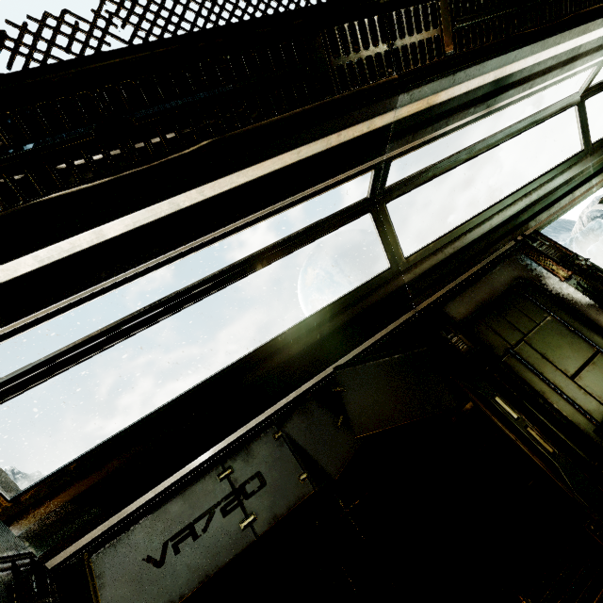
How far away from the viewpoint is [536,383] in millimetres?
2805

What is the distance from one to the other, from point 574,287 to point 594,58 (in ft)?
8.72

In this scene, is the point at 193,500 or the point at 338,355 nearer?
the point at 193,500

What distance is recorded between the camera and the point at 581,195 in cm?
418

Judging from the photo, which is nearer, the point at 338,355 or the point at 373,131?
the point at 373,131

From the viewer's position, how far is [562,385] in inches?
110

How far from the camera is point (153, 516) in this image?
2264mm

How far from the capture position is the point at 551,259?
11.1ft

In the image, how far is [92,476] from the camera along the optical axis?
2.14 meters

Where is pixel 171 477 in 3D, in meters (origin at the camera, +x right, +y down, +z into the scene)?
(-1.01, 1.37, 2.36)

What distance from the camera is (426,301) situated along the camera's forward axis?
3229 mm

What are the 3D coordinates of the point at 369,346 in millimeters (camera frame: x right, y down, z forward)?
(677, 444, 2990)

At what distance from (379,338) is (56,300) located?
257cm

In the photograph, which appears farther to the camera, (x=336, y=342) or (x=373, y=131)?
(x=336, y=342)

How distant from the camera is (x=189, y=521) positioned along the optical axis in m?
2.24

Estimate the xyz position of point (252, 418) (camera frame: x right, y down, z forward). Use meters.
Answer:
(-0.42, 1.00, 2.57)

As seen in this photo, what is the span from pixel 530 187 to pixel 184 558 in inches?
203

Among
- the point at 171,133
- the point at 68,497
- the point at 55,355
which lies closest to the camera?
the point at 171,133

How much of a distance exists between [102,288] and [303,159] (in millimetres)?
1515

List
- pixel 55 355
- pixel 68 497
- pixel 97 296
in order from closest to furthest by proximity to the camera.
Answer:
1. pixel 97 296
2. pixel 55 355
3. pixel 68 497

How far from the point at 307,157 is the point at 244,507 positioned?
8.50ft

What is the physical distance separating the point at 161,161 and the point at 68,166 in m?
0.40

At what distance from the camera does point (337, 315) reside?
282 centimetres
